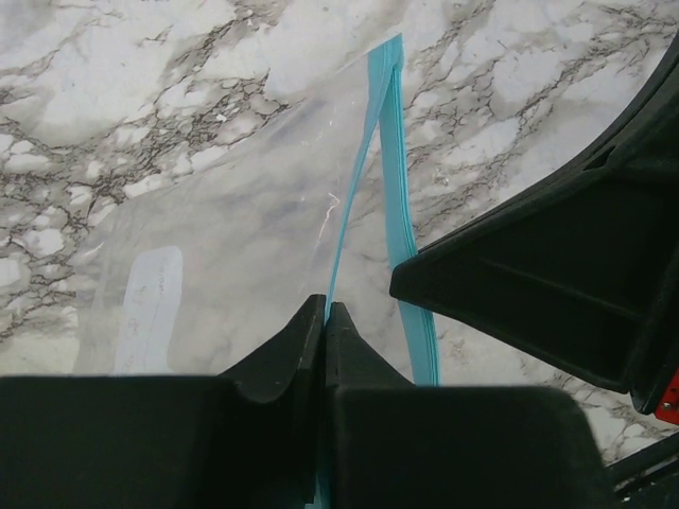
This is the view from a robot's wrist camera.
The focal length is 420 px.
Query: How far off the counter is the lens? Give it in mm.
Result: 343mm
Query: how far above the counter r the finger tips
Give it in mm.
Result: 193mm
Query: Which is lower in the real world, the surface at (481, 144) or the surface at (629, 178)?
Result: The surface at (481, 144)
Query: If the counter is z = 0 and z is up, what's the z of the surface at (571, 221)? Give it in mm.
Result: 227mm
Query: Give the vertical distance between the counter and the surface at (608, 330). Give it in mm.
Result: 225mm
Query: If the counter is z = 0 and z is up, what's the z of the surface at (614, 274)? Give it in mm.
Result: 230mm
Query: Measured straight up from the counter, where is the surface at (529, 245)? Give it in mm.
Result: 218mm
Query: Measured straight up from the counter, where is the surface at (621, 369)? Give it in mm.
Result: 228mm
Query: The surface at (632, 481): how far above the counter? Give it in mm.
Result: 0mm
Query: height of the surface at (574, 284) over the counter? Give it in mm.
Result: 223mm
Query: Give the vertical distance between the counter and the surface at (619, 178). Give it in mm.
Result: 239mm
